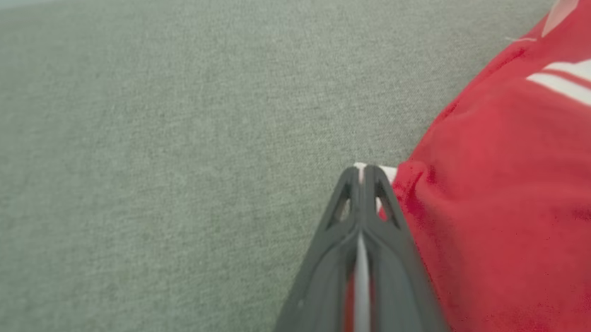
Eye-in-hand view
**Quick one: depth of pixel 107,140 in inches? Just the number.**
6.5

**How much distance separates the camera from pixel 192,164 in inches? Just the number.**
6.0

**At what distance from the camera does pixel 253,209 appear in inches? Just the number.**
5.4

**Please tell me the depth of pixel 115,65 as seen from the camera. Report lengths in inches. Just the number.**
7.8

